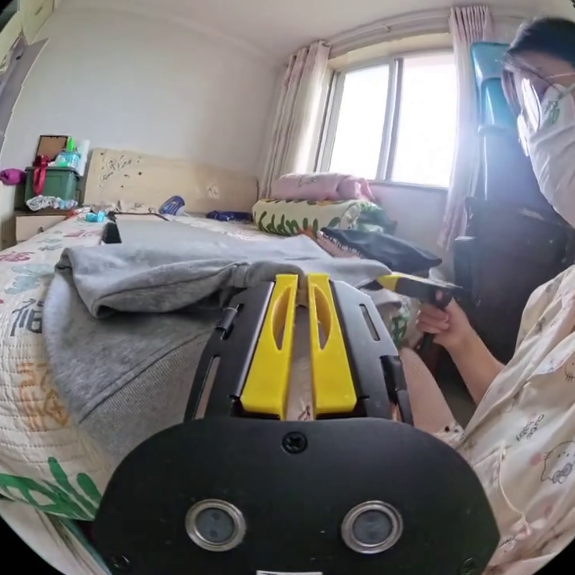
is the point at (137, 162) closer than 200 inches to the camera Yep.
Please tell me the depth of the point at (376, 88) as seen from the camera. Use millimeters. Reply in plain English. The camera is separated from the point at (376, 88) by 2471 millimeters.
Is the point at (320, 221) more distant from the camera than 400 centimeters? Nope.
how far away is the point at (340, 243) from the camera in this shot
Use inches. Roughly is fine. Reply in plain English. From the viewpoint of this photo, the point at (340, 243) is 52 inches away.
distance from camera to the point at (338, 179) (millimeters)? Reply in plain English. Relative to the camera, the point at (338, 179) sits at a depth of 2032 millimeters.
